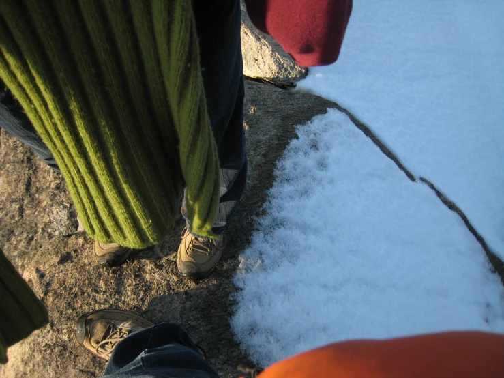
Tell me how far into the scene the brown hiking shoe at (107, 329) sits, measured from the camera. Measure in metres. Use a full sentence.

The brown hiking shoe at (107, 329) is at a depth of 0.899 m.

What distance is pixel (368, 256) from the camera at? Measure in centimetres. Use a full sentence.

The camera is separated from pixel (368, 256) by 103.0 cm.

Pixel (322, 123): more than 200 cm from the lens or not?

no

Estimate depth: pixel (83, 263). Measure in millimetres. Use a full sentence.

Pixel (83, 263) lies at roughly 996 mm from the camera.

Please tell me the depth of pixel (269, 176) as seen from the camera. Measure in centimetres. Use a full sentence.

The estimated depth of pixel (269, 176) from the camera is 110.5 cm.

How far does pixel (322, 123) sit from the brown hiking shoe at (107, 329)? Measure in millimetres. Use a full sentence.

The brown hiking shoe at (107, 329) and pixel (322, 123) sit about 790 mm from each other.

